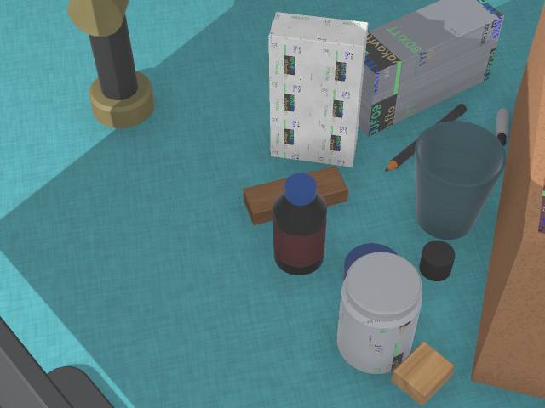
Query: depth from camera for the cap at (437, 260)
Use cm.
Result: Around 84 cm.
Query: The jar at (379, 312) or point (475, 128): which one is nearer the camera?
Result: The jar at (379, 312).
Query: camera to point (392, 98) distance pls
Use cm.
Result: Around 96 cm.
